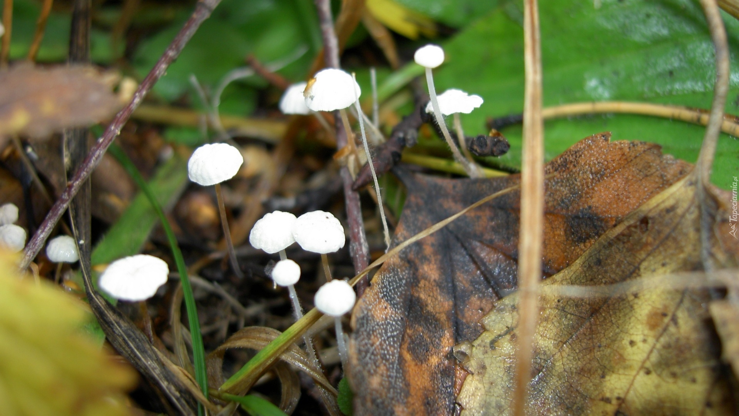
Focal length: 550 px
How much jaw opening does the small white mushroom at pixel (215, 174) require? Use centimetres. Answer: 0.8 cm
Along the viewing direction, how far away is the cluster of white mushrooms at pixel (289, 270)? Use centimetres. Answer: 9.0 cm
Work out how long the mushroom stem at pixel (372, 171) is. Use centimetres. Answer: 3.3 cm
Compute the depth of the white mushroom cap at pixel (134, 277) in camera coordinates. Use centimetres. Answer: 8.8 cm
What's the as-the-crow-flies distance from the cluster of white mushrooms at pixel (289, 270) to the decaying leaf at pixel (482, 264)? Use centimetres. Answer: 3.4 cm
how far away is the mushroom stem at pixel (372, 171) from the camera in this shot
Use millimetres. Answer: 99 mm
